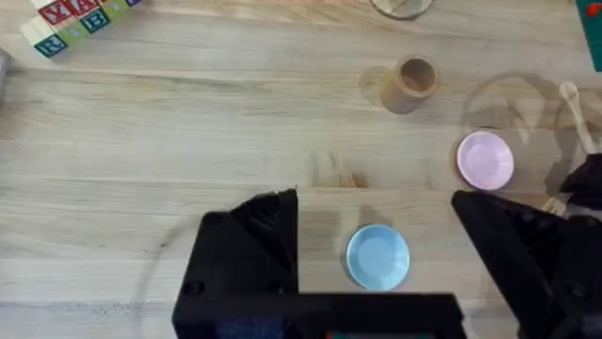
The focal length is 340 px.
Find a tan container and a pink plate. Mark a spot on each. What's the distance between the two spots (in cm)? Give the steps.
Tan container: at (411, 83), depth ≈ 44.4 cm
Pink plate: at (486, 159), depth ≈ 46.2 cm
Offset in the image plane ≈ 14.5 cm
Depth offset = 46.2 − 44.4 = 1.8 cm
Straight-line distance = √(offset in the image plane² + depth offset²) = √(14.5² + 1.8²) = 14.6 cm
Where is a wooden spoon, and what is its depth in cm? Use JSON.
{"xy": [573, 102], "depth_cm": 49.4}
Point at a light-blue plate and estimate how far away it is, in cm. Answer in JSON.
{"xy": [376, 254], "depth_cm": 42.4}
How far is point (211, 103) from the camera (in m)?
0.442
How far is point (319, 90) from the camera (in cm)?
46.0
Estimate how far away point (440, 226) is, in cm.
44.3
